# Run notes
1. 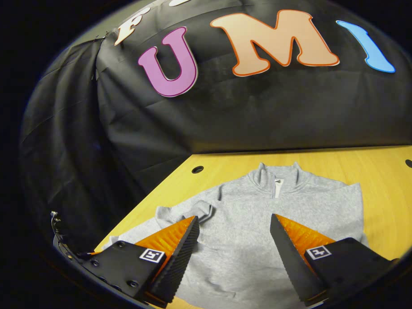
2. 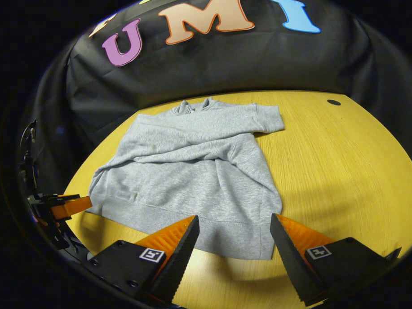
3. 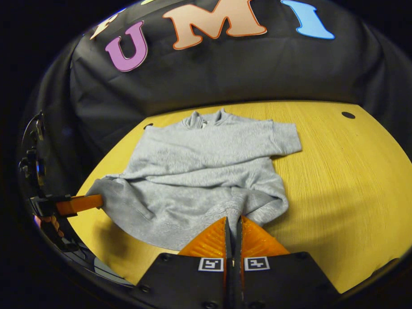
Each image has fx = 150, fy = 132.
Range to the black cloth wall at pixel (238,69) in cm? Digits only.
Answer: 45.0
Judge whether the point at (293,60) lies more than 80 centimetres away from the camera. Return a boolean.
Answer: False
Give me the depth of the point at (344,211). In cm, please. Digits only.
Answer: 12.3
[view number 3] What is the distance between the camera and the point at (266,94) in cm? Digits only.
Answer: 48.5
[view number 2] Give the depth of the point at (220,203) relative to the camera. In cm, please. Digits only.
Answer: 17.9
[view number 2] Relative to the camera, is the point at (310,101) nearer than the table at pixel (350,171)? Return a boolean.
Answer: False
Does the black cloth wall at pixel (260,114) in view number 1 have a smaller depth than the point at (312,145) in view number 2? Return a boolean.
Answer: False
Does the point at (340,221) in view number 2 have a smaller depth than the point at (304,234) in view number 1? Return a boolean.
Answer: False
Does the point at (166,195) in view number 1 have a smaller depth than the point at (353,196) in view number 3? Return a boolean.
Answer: False
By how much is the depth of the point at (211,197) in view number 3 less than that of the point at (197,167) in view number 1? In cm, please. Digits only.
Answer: 36.3
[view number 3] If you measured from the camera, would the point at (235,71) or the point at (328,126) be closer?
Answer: point at (328,126)
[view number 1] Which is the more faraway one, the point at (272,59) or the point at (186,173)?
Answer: point at (186,173)
